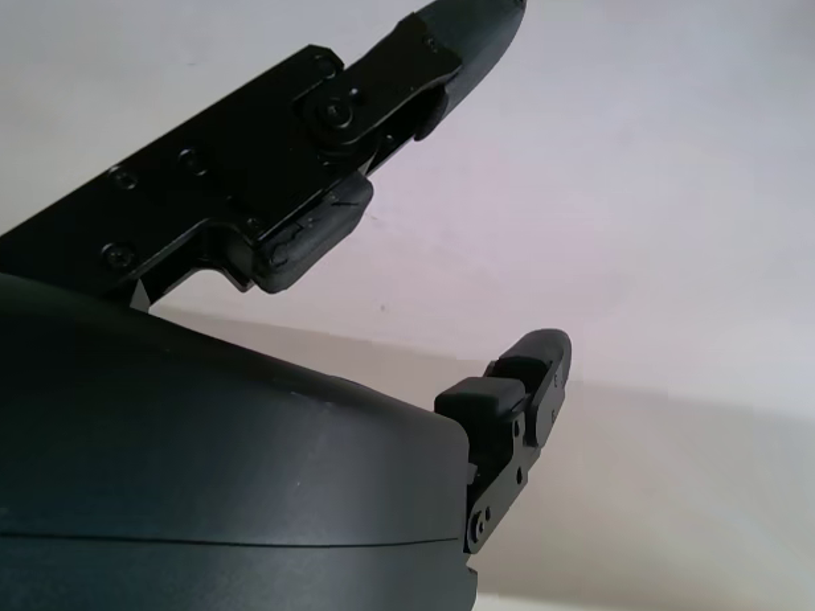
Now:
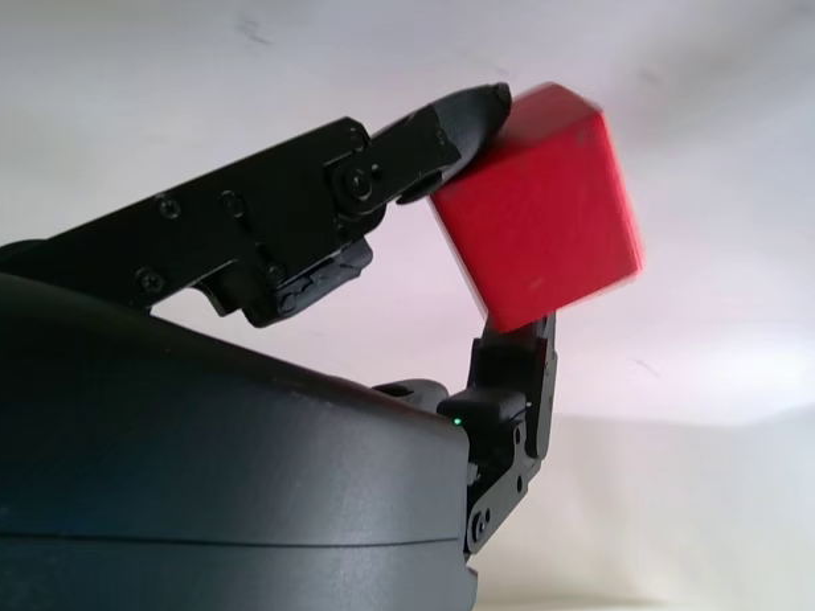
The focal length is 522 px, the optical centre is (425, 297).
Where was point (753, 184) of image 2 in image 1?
out of view
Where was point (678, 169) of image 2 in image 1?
out of view
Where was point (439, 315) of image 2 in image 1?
[612, 266]
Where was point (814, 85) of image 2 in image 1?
out of view
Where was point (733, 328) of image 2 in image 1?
out of view
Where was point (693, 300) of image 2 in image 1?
out of view
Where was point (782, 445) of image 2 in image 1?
out of view
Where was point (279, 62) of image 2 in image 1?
out of view
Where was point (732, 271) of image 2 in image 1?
out of view
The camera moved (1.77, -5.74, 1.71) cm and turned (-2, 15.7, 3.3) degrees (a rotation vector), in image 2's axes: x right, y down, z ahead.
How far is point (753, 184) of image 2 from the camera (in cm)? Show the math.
Same point in image 1: out of view, so can't triangulate
Estimated depth ≈ 27.5 cm
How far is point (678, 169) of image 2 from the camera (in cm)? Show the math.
Same point in image 1: out of view, so can't triangulate
Estimated depth ≈ 26.6 cm
